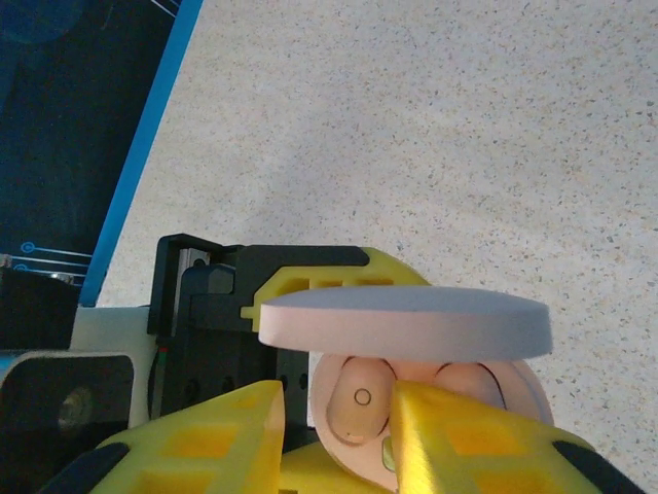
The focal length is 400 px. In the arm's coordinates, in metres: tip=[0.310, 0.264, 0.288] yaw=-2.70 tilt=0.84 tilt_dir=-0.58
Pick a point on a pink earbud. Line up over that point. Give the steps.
Pink earbud: at (361, 396)
Where the gripper would land: (343, 399)
Gap right in the picture ~ 0.005 m
Gap up in the picture ~ 0.001 m
Picture right, in the arm's axes = (cos(yaw), sin(yaw)) = (cos(-2.70), sin(-2.70)) = (-0.904, -0.427)
Picture up, in the arm's axes = (-sin(yaw), cos(yaw)) = (0.427, -0.904)
Move = gap right * picture right + gap up * picture up = 0.005 * (-0.904, -0.427) + 0.001 * (0.427, -0.904) = (-0.004, -0.003) m
Goal = tip + move = (0.310, 0.264) + (-0.004, -0.003) = (0.306, 0.261) m
Length of the move = sqrt((-0.004)**2 + (-0.003)**2) = 0.005 m
Lined up already (within 0.02 m)? 0.005 < 0.02, so yes
